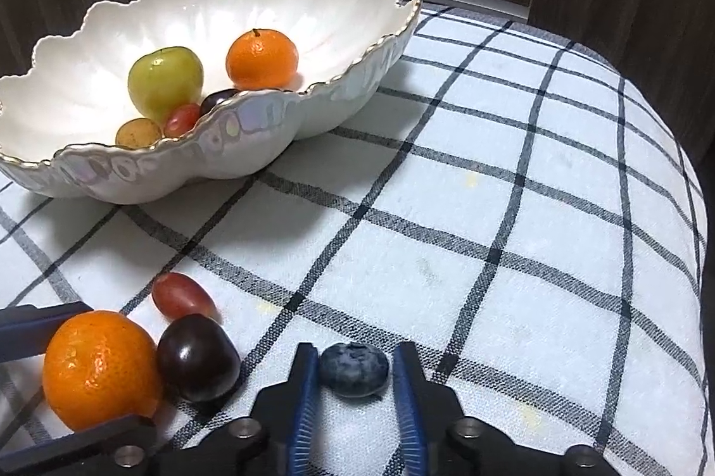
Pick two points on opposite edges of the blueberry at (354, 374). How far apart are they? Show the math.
Actual size ≈ 1.7 cm
Edge pixels: (354, 342), (354, 397)
Apparent size = 397 - 342 = 55 px
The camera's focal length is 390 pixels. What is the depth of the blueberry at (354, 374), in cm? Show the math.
Distance = focal length · actual size / apparent size = 390 · 1.7 / 55 = 12.1 cm
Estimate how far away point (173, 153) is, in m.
0.123
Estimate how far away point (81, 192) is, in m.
0.143
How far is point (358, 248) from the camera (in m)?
0.158
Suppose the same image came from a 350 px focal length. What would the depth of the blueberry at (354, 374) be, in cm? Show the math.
Distance = focal length · actual size / apparent size = 350 · 1.7 / 55 = 10.8 cm
